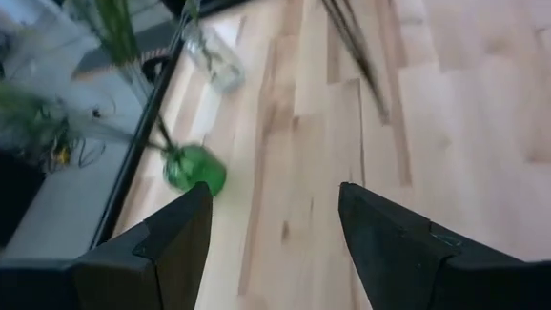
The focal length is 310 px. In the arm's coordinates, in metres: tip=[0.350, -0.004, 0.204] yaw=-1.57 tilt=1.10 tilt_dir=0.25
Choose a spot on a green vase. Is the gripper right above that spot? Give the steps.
Green vase: at (193, 166)
Going straight down, the gripper lands at: (375, 309)
Error right in the image ≈ -0.166 m
Error up in the image ≈ 0.164 m
Image right, in the arm's axes = (cos(yaw), sin(yaw)) = (cos(-1.57), sin(-1.57)) = (0.001, -1.000)
Image up, in the arm's axes = (-sin(yaw), cos(yaw)) = (1.000, 0.001)
Move = error right × image right + error up × image up = -0.166 × (0.001, -1.000) + 0.164 × (1.000, 0.001) = (0.164, 0.166) m
Goal = tip + move = (0.350, -0.004) + (0.164, 0.166) = (0.514, 0.162) m
Distance to move = √(0.164² + 0.166²) = 0.233 m
Lined up (within 0.02 m)? 0.233 ≥ 0.02, so no
